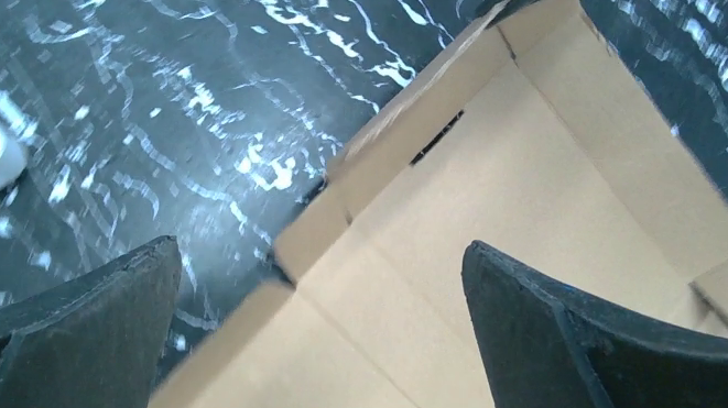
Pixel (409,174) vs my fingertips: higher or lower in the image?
higher

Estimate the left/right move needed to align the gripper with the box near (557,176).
7.9 in to the right

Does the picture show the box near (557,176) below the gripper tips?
no

